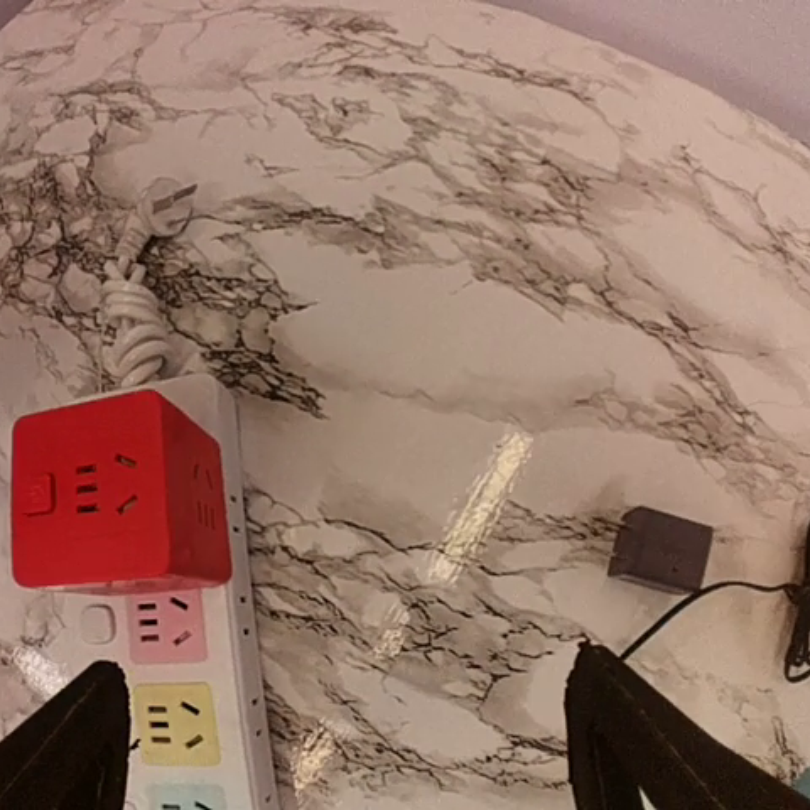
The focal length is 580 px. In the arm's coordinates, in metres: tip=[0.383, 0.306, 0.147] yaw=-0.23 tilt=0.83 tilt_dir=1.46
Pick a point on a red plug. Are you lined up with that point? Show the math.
Red plug: pixel (117, 490)
Where the gripper would land if lowered vertically: (388, 650)
Gap right in the image ≈ -0.076 m
Gap up in the image ≈ 0.051 m
Image right, in the arm's axes = (cos(yaw), sin(yaw)) = (cos(-0.23), sin(-0.23)) = (0.974, -0.228)
Image up, in the arm's axes = (-sin(yaw), cos(yaw)) = (0.228, 0.974)
Move = gap right × image right + gap up × image up = -0.076 × (0.974, -0.228) + 0.051 × (0.228, 0.974) = (-0.062, 0.067) m
New position = tip + move = (0.383, 0.306) + (-0.062, 0.067) = (0.321, 0.373) m
Distance to move = √((-0.062)² + 0.067²) = 0.091 m
Lined up (within 0.02 m)? 0.091 ≥ 0.02, so no
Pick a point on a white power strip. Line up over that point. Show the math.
White power strip: pixel (184, 768)
Where the gripper would land if lowered vertically: (388, 650)
Gap right in the image ≈ -0.078 m
Gap up in the image ≈ -0.048 m
Image right, in the arm's axes = (cos(yaw), sin(yaw)) = (cos(-0.23), sin(-0.23)) = (0.974, -0.228)
Image up, in the arm's axes = (-sin(yaw), cos(yaw)) = (0.228, 0.974)
Move = gap right × image right + gap up × image up = -0.078 × (0.974, -0.228) + (-0.048) × (0.228, 0.974) = (-0.087, -0.029) m
New position = tip + move = (0.383, 0.306) + (-0.087, -0.029) = (0.296, 0.277) m
Distance to move = √((-0.087)² + (-0.029)²) = 0.092 m
Lined up before the move (within 0.02 m)? 0.092 ≥ 0.02, so no
